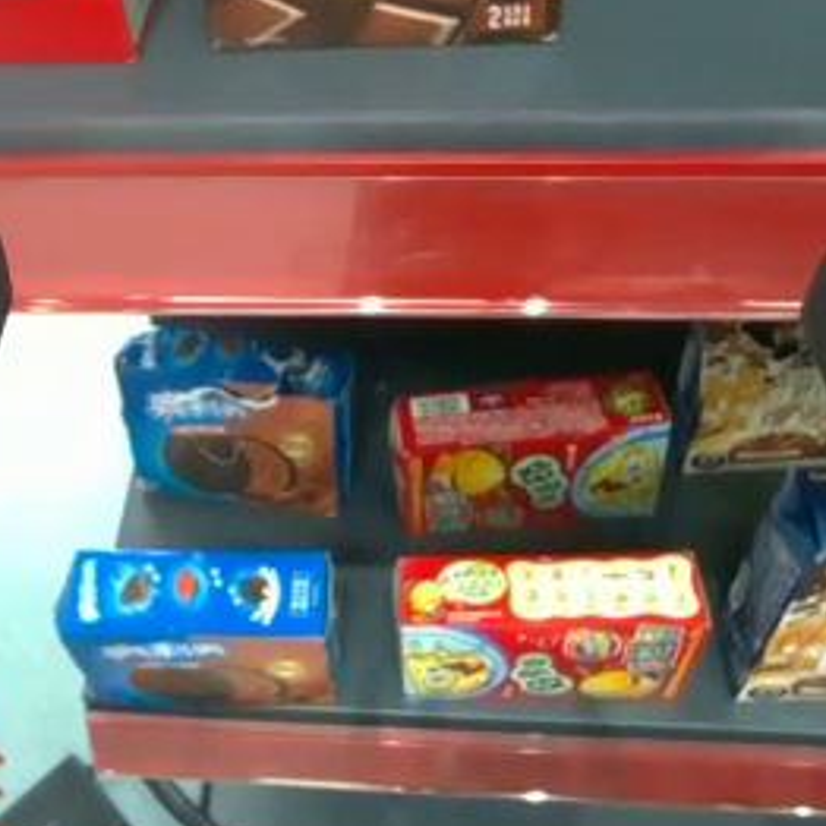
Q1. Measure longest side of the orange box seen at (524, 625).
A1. 0.150 metres

